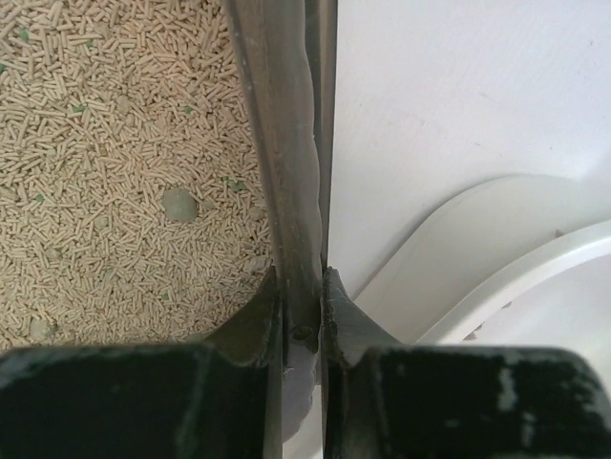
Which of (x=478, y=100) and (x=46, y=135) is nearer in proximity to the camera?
(x=46, y=135)

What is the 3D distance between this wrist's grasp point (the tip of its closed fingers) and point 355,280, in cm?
11.3

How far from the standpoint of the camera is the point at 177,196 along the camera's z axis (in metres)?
0.160

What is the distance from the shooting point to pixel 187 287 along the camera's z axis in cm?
18.5

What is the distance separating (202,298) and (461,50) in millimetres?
174

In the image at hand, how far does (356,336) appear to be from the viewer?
8.0 cm

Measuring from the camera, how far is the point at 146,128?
14.6 centimetres

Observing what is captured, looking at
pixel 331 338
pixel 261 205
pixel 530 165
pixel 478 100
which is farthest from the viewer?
pixel 530 165

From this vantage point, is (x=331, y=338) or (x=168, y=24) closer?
(x=331, y=338)

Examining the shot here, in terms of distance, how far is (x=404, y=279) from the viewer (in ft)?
0.710

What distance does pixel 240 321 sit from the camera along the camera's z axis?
91mm

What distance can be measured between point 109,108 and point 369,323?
0.126 metres

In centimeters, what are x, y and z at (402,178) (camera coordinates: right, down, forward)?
(5.4, -2.9, 21.2)

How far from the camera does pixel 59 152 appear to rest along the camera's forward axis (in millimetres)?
149

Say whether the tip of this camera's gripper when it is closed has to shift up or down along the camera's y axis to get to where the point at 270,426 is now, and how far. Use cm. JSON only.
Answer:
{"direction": "down", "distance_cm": 2.2}

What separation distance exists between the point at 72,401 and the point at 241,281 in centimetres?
15.3

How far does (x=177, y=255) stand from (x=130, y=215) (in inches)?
1.08

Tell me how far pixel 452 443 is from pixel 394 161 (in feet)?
0.613

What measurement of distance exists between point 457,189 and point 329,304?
151 mm

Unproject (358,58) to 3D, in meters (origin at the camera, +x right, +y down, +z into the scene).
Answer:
(0.023, -0.078, 0.169)

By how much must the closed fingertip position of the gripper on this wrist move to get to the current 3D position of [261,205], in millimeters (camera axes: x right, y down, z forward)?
(-19, -30, 15)

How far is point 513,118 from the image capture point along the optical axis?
19.8 centimetres

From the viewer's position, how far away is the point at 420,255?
215 millimetres

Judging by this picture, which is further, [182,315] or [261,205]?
[182,315]

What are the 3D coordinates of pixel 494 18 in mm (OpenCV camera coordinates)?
(84, -96, 166)

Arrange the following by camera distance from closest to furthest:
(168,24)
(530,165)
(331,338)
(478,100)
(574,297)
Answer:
(331,338), (168,24), (478,100), (530,165), (574,297)

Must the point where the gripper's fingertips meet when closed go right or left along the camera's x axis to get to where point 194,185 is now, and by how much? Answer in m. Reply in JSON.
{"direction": "left", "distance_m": 0.046}
